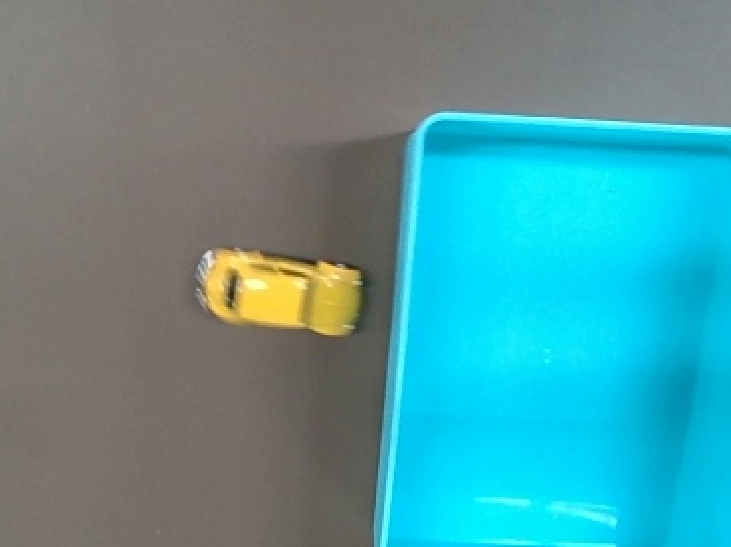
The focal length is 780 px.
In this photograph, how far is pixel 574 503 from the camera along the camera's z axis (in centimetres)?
58.7

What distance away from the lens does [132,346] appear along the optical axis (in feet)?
1.76

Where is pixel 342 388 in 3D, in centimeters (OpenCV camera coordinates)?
(-1.7, 8.2, 55.7)

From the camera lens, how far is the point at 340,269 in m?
0.52

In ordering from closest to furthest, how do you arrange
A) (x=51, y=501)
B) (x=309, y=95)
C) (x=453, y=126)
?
(x=453, y=126)
(x=309, y=95)
(x=51, y=501)

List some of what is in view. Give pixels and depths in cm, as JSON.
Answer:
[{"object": "bin", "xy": [396, 376], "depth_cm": 47.7}, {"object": "car", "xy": [279, 295], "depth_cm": 50.7}]

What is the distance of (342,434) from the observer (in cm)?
56.3

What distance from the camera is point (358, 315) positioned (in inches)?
21.01

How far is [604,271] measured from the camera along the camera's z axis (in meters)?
0.56

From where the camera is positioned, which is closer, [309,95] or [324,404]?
[309,95]

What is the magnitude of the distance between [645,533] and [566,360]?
0.494 feet

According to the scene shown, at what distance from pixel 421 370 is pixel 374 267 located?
0.268 feet

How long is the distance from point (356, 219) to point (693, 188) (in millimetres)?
228

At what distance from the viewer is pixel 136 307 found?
532 mm

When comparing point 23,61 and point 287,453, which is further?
point 287,453

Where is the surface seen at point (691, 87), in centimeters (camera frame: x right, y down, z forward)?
(21.3, -12.2, 54.0)

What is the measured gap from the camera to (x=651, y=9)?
528mm

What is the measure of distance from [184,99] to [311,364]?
0.20 metres
